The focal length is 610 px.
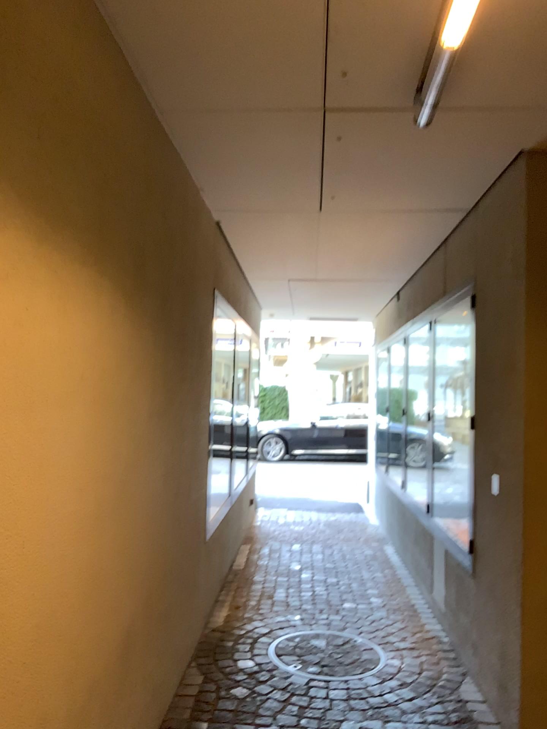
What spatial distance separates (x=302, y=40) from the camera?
1878 mm

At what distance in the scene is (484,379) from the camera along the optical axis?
3.04 meters

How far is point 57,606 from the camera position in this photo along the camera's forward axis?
1569 mm

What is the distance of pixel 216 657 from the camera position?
3.40m

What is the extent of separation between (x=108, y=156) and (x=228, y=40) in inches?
20.3

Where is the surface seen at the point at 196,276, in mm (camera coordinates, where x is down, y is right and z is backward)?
(-476, -431, -3375)

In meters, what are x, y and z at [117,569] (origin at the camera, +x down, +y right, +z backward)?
(0.70, -0.53, -2.06)

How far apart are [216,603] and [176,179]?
2840 mm

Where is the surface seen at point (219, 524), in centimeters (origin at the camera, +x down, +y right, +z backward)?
(123, -42, -464)

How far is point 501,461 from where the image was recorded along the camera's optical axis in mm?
2787

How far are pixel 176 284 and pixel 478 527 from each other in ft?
6.46

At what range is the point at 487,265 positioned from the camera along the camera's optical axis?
3.07 meters

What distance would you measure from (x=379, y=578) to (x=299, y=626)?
4.03 ft

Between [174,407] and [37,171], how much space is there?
1.62m

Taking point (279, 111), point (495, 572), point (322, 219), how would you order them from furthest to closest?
point (322, 219) → point (495, 572) → point (279, 111)

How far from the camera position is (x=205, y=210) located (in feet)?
11.8

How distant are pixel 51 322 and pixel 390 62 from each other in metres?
1.35

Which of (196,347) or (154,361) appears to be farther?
(196,347)

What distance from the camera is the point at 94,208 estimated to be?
5.88 feet

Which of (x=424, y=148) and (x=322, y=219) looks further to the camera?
(x=322, y=219)

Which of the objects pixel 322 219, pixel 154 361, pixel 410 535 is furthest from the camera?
pixel 410 535

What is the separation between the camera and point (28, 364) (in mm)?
1391

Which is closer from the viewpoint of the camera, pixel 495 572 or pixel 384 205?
pixel 495 572
